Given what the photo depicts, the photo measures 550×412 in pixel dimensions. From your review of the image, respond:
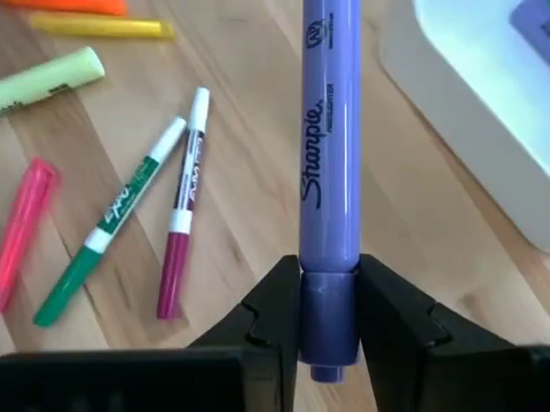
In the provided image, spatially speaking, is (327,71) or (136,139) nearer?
(327,71)

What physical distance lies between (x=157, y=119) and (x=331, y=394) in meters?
0.190

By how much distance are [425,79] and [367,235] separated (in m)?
0.093

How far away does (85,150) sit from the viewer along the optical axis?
0.232 metres

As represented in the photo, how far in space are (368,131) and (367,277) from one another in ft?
0.525

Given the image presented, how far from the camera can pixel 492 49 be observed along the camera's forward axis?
23.4cm

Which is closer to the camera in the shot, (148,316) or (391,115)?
(148,316)

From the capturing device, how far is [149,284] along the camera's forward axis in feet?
0.700

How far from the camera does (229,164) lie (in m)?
0.227

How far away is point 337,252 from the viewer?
97 mm

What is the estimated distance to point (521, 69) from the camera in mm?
231

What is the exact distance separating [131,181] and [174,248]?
0.048m

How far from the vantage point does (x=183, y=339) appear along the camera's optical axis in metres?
0.206

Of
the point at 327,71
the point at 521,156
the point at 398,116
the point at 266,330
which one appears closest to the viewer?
the point at 266,330

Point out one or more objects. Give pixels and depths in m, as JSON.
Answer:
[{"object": "purple marker", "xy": [330, 172], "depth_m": 0.100}]

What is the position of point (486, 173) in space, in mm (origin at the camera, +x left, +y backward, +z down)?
(-120, -205, -19)

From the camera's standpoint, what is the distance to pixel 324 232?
99mm

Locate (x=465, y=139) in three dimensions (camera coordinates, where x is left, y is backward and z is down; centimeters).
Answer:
(-10.6, -20.1, -3.7)
